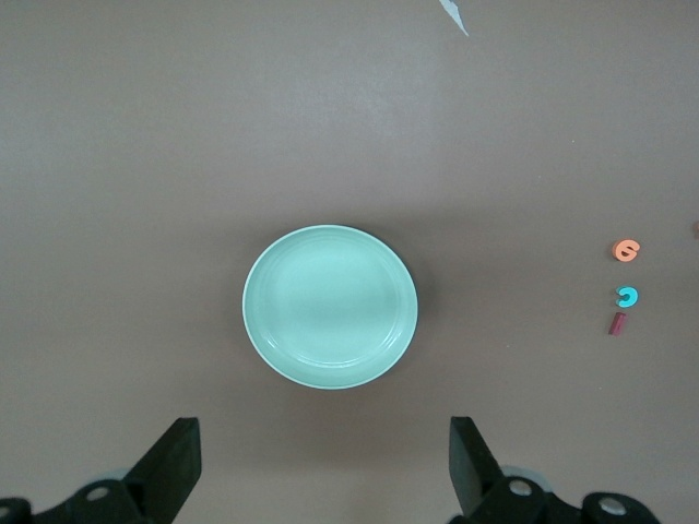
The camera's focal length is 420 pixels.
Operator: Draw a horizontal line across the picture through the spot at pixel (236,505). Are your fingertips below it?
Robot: no
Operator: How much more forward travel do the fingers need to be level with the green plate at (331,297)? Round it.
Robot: 33 centimeters
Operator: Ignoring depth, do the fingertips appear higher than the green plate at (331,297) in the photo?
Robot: no
